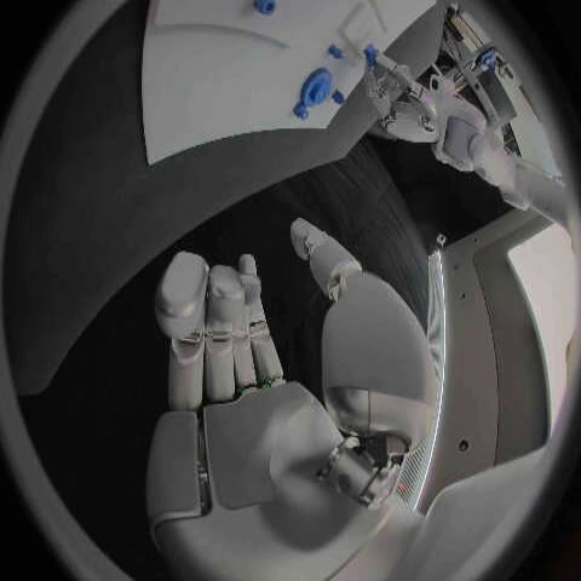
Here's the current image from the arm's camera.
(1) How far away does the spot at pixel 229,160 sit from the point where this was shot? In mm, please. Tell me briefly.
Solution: Close to 222 mm.
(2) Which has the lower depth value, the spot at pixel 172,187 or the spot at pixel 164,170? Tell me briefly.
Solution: The spot at pixel 164,170 is closest.
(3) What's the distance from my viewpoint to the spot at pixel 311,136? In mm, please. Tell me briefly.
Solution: I'd estimate 331 mm.
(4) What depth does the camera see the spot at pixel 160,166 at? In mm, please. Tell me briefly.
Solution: It's about 134 mm away.
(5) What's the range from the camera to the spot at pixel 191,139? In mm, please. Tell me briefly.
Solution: The depth is 137 mm.
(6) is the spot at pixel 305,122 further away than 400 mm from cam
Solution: No
